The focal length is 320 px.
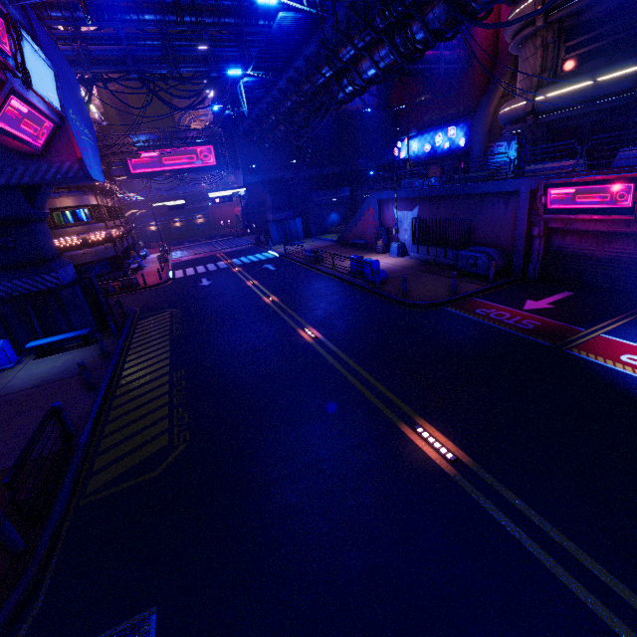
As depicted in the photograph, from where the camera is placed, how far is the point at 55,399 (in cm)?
1105

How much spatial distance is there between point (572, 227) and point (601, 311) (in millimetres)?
4345

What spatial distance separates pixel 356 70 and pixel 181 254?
35.3 metres

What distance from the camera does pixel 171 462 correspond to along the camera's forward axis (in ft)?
25.6

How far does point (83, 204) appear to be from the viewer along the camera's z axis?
27.8m

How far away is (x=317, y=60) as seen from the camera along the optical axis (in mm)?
17922

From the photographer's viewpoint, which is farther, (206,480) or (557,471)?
(206,480)

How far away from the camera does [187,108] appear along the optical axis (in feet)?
74.4

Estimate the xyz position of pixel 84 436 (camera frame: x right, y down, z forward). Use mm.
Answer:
(-6554, 3298, 8906)

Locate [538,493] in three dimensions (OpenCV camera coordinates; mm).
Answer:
(4029, 3192, 5820)

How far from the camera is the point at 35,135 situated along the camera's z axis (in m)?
12.0

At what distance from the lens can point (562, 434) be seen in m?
6.97

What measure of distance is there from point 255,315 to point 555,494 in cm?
1393

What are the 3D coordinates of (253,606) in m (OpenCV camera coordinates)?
(-0.98, 4.34, 4.80)

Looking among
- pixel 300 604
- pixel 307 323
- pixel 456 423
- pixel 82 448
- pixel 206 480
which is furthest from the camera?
pixel 307 323

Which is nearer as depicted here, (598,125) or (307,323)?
(307,323)

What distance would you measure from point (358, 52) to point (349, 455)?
17.2 m

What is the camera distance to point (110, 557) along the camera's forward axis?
19.0ft

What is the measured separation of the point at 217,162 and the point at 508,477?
187 feet

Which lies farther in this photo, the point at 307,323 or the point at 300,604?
the point at 307,323

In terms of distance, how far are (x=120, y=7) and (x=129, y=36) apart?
134 centimetres

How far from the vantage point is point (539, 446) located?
22.2 ft

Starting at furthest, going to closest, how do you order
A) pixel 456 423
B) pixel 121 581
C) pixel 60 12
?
pixel 60 12, pixel 456 423, pixel 121 581
